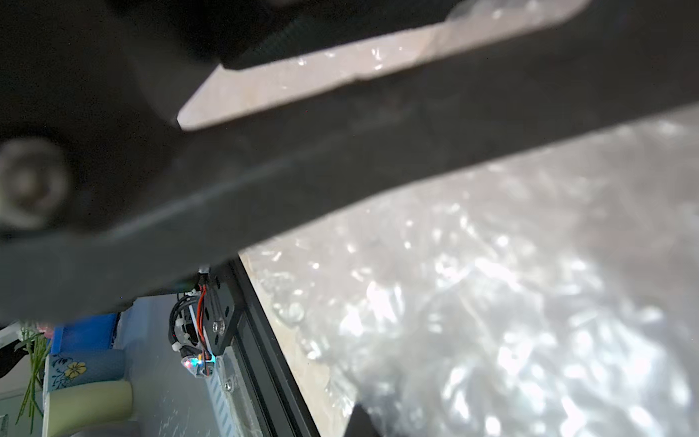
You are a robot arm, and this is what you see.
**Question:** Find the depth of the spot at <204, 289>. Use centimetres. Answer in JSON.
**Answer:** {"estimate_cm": 37.8}

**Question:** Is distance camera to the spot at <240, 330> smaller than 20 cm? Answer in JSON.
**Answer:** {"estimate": false}

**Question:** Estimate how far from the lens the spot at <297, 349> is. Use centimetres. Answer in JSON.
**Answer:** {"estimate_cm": 26.6}

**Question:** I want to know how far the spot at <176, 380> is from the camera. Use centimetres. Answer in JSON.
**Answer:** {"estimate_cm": 46.2}

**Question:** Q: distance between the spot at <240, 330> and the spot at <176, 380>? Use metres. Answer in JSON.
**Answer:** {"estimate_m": 0.193}

